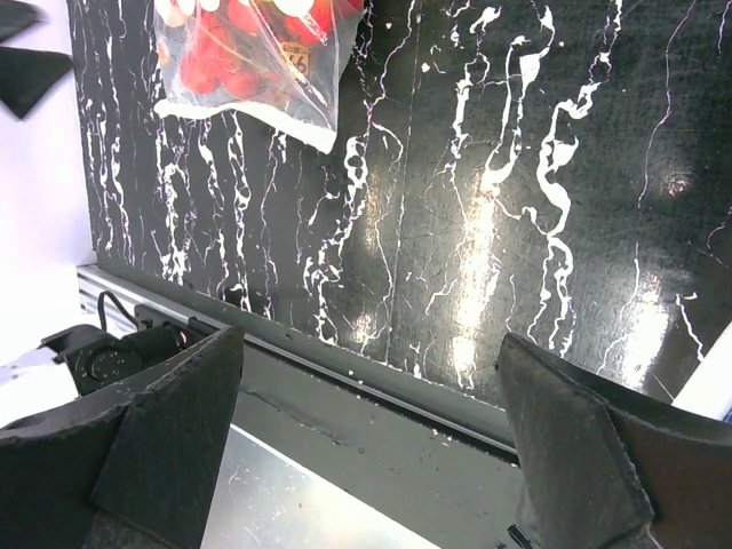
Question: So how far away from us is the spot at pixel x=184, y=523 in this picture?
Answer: 10cm or so.

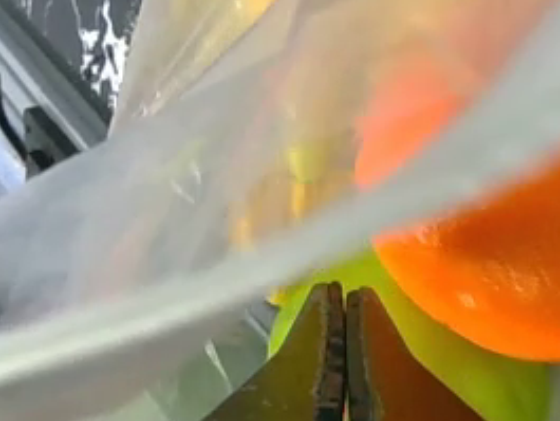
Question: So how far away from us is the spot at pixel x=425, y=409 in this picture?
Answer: 9cm or so.

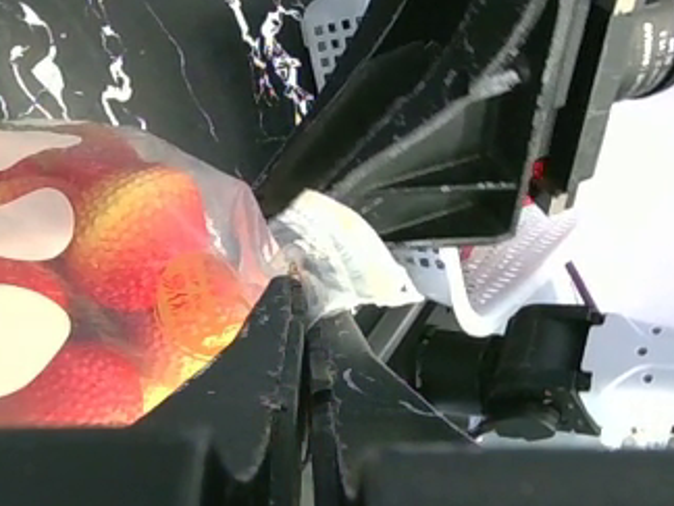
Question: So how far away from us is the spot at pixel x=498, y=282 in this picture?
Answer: 58cm or so.

